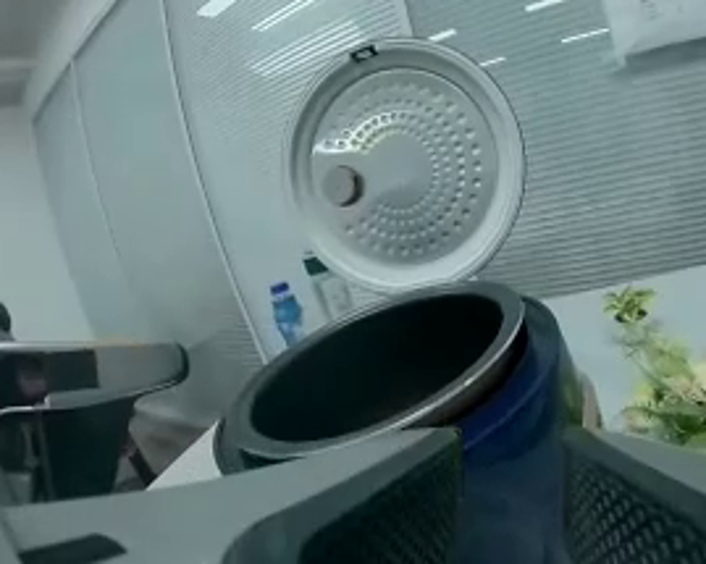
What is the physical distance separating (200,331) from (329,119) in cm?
192.7

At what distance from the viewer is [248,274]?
1.753 metres

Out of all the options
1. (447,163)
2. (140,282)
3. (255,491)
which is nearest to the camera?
(255,491)

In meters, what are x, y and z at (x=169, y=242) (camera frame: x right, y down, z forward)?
(-0.918, -0.177, 2.039)

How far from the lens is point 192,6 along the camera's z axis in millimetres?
1473

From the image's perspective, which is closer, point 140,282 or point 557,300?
point 557,300

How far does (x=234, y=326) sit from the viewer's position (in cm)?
195.1

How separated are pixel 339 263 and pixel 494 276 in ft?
2.596

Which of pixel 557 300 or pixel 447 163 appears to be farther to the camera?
pixel 557 300

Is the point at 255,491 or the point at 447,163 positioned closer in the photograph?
the point at 255,491

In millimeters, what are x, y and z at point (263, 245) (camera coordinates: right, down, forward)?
(-352, -140, 1632)

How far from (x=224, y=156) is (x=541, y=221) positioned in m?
1.242

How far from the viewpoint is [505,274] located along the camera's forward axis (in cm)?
110.5

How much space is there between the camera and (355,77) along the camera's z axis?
40.0 cm

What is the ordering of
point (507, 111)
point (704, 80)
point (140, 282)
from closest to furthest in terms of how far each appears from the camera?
point (507, 111)
point (704, 80)
point (140, 282)

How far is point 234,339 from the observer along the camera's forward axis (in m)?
1.998

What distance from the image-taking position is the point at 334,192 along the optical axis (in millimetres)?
441

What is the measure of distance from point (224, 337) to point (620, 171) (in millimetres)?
1857

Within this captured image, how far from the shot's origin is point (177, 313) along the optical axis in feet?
7.324

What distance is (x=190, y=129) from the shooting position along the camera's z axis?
5.510 feet

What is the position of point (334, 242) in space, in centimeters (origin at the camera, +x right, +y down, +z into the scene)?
(-2.2, -4.4, 46.6)

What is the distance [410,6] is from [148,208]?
5.446 ft

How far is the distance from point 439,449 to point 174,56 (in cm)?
198.8
